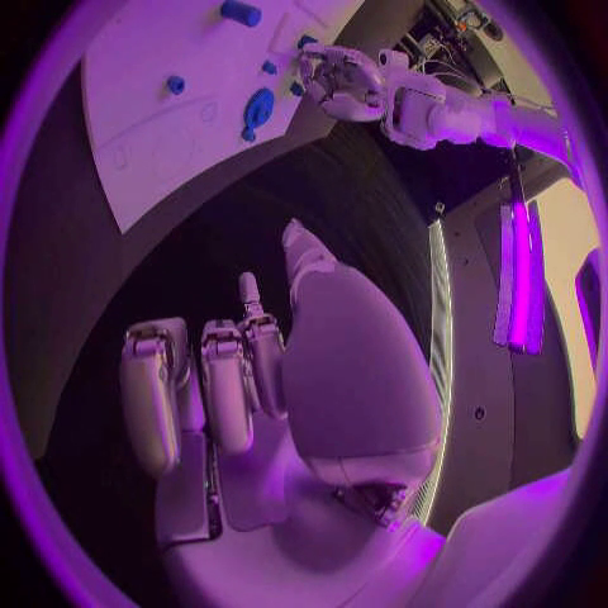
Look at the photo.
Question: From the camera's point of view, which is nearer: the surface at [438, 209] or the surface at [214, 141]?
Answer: The surface at [214, 141].

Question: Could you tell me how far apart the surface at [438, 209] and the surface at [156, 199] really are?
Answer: 142.6 inches.

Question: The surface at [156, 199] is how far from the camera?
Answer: 6.9 inches.

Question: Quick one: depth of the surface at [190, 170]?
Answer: 7.9 inches.

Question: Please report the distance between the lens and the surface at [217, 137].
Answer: 7.8 inches.

